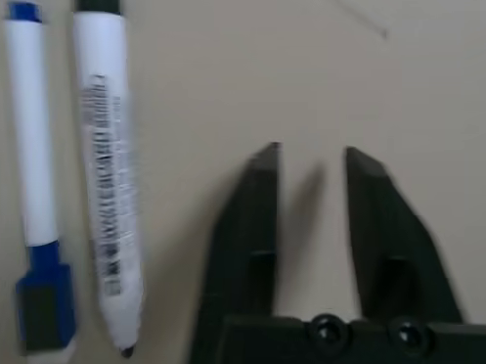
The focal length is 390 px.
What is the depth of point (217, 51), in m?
0.13
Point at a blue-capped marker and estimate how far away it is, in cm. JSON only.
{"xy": [33, 185], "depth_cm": 12.1}
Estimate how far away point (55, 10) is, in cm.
11.8
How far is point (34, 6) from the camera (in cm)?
11.7
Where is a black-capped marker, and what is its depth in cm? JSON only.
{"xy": [107, 167], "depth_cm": 12.4}
